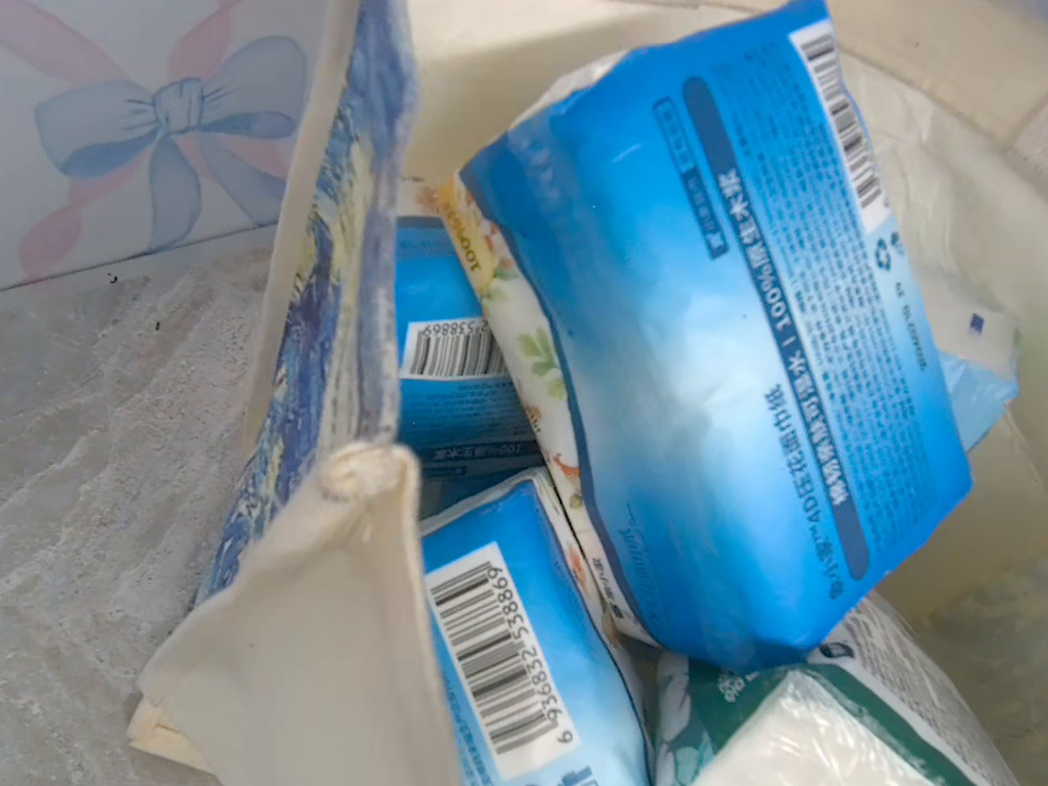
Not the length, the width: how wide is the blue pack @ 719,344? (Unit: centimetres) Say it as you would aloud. Nine centimetres.
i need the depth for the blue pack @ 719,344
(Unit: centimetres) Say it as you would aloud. Fifteen centimetres.
